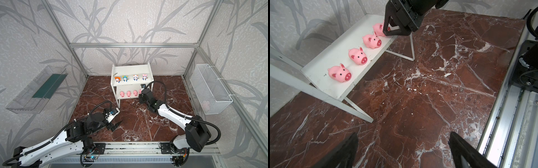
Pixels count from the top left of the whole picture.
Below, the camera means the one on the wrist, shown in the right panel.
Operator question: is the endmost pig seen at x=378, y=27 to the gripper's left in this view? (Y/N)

Y

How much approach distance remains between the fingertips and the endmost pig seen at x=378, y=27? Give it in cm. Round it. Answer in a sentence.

Along where the gripper points, the separation between its tips and the endmost pig seen at x=378, y=27 is 23 cm.

